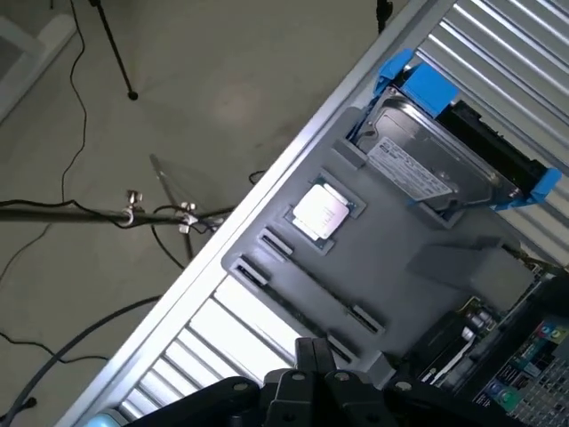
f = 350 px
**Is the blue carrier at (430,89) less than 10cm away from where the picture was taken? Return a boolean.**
False

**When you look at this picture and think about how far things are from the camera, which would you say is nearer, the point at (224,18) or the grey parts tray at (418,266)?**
grey parts tray at (418,266)

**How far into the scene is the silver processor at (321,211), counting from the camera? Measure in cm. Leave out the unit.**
33.0

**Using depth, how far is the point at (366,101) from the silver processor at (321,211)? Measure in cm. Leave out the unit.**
12.4

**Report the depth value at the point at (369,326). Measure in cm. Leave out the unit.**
32.1

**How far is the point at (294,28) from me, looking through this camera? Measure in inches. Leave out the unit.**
48.7

